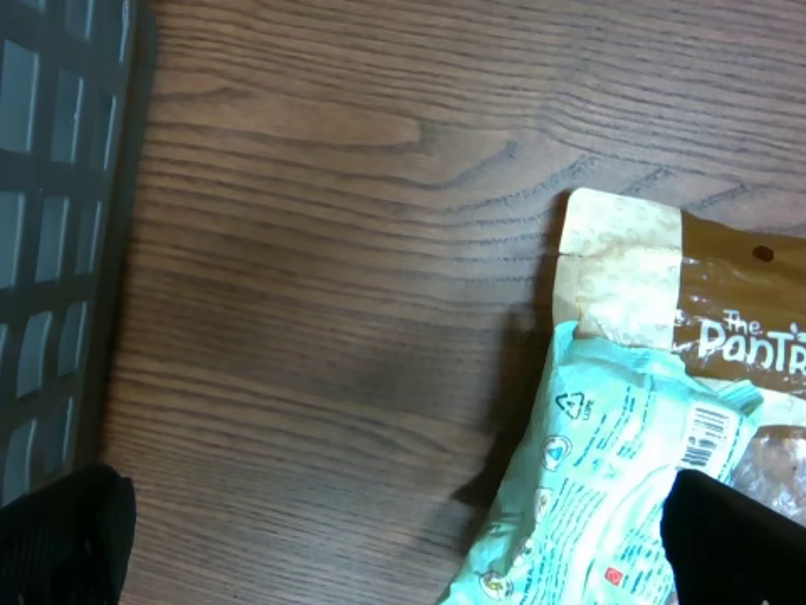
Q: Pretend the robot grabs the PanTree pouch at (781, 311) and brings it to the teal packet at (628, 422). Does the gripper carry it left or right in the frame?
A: Left
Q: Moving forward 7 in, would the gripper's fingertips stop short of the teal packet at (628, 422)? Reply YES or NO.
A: NO
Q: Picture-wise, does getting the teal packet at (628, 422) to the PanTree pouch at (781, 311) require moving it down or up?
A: Up
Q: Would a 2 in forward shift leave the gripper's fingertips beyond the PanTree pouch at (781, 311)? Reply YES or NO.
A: NO
